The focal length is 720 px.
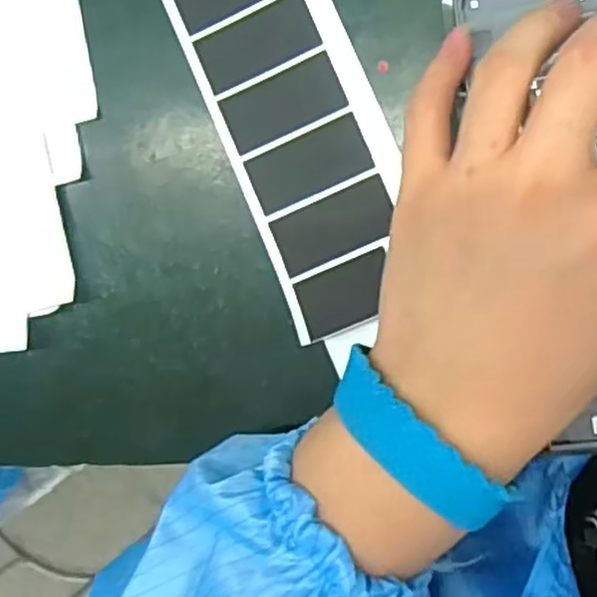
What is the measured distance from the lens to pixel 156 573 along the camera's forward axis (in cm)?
24.7

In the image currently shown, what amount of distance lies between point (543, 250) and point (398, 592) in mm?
110

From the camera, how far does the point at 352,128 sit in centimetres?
28.0

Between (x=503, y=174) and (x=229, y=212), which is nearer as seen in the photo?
(x=503, y=174)

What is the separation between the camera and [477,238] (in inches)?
7.74

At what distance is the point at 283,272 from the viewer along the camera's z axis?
0.963 feet

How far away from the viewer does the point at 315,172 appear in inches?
11.34

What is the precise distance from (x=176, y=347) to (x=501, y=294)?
0.160 m

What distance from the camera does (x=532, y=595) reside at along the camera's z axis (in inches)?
9.02

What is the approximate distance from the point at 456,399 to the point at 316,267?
0.341 ft

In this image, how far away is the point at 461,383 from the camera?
0.663 feet

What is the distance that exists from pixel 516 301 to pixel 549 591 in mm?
99

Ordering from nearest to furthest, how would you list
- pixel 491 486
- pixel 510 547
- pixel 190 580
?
pixel 491 486 < pixel 190 580 < pixel 510 547

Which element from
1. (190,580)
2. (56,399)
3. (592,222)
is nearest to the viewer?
(592,222)

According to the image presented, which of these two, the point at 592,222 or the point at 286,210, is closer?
the point at 592,222

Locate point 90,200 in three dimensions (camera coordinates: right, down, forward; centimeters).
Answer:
(-8.7, -4.3, 31.8)

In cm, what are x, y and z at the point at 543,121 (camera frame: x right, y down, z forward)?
(6.9, -5.0, 19.2)

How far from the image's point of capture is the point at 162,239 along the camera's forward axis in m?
0.310

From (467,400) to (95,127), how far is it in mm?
199

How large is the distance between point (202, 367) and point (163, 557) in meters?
0.083

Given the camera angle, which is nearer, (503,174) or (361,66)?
(503,174)

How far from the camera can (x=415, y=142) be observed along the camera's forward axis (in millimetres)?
225

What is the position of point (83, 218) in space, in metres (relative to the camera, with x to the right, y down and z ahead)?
(-0.090, -0.036, 0.322)
